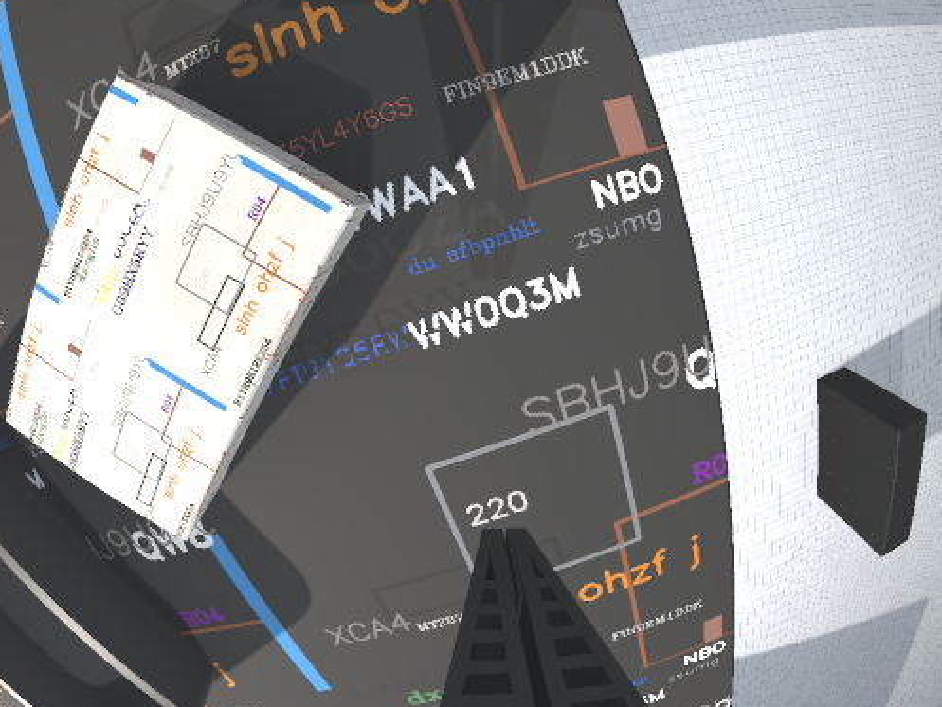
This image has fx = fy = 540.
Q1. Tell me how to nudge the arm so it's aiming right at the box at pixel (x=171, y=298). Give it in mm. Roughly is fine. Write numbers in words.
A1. left eighty-three millimetres, up fifty-five millimetres

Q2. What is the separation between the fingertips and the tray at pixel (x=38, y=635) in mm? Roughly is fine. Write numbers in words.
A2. two hundred seventy-eight millimetres

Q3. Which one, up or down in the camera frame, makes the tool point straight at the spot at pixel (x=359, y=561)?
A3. down

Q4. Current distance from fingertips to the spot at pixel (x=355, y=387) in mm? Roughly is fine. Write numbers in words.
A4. seventy-five millimetres

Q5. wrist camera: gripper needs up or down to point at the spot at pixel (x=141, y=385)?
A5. up

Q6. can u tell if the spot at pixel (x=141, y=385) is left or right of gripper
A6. left

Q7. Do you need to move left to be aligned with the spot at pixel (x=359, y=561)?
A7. yes

